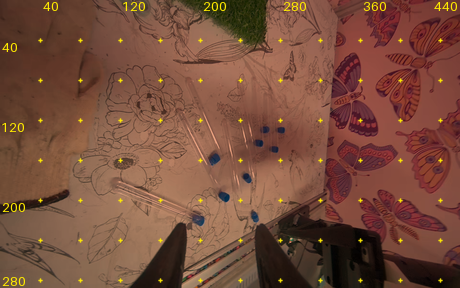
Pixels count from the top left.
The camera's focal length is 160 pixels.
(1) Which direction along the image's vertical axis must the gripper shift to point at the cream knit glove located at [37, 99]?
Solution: up
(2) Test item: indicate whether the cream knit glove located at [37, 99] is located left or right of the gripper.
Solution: left
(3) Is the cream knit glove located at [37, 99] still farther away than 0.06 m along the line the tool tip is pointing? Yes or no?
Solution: yes
